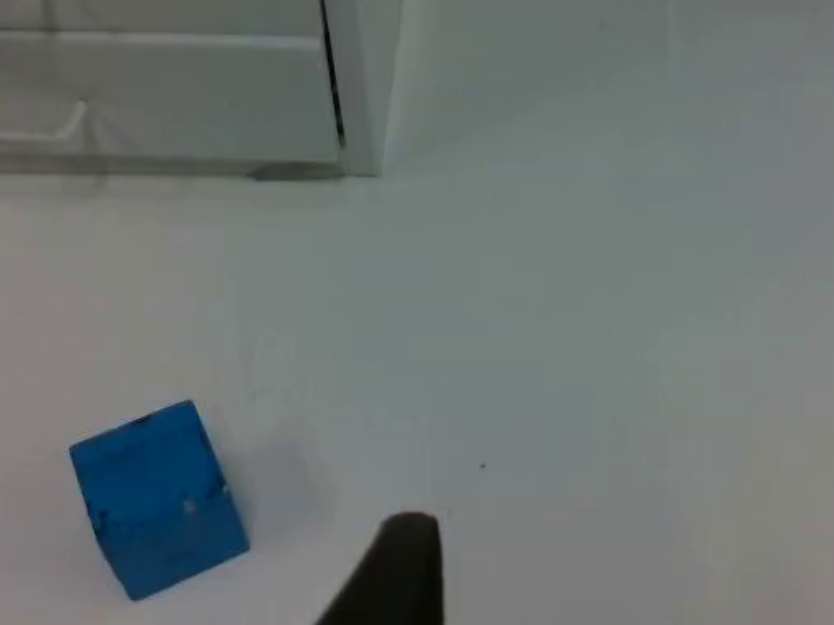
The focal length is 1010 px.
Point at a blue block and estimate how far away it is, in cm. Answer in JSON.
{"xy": [166, 523], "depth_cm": 38.2}
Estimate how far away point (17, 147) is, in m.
0.55
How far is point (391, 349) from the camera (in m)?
0.49
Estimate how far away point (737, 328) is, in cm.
49.8
